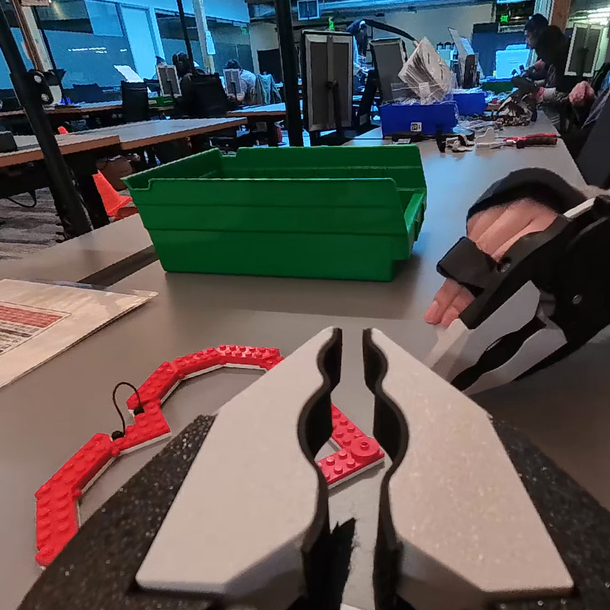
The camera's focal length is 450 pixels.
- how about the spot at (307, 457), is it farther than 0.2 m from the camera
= no
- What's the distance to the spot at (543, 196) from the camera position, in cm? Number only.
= 26.3
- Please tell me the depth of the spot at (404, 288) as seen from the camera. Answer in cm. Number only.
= 45.0
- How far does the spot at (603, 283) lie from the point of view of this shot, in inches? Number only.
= 9.3
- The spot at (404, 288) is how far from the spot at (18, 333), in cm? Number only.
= 35.8
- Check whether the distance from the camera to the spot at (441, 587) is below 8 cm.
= yes
